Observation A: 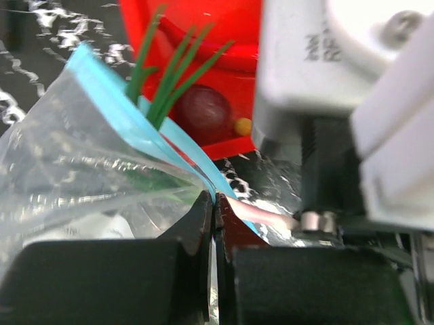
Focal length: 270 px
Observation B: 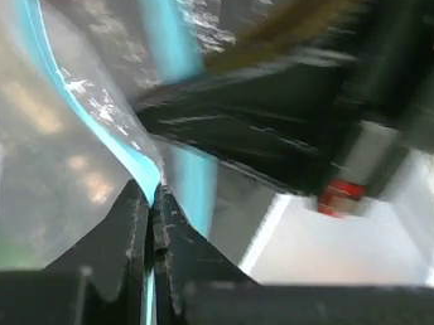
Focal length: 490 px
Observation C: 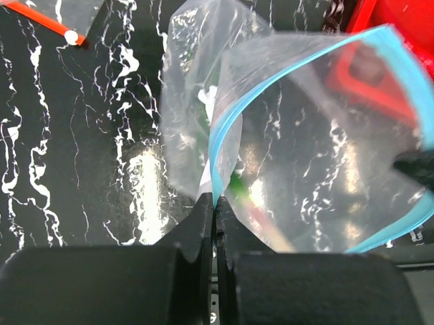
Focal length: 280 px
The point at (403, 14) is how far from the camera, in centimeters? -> Approx. 39.7 cm
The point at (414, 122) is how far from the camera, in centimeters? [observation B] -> Approx. 16.8 cm
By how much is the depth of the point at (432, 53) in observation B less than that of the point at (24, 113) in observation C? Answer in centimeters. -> 22.6 cm
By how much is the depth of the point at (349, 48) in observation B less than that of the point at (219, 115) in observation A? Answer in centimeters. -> 8.7 cm
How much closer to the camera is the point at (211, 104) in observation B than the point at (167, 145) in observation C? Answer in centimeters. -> 20.4 cm
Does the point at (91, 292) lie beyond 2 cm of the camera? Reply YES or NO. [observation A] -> YES
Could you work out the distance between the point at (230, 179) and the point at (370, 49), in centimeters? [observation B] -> Approx. 33.7 cm
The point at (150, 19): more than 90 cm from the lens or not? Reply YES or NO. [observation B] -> NO
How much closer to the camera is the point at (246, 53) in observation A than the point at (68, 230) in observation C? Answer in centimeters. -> 12.6 cm
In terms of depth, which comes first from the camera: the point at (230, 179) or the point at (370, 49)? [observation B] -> The point at (370, 49)
